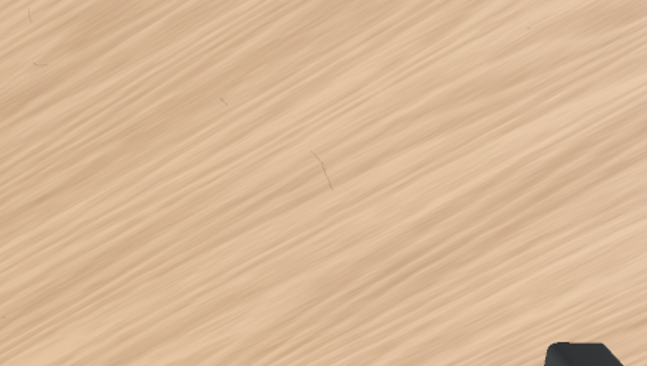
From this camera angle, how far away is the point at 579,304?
0.745ft

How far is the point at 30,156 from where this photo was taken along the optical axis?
212 millimetres

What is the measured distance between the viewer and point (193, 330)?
0.22 meters

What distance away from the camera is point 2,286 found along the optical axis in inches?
8.54

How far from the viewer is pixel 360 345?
22.6 cm

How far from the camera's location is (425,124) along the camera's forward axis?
0.712ft

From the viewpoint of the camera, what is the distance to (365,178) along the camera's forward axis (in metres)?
0.22
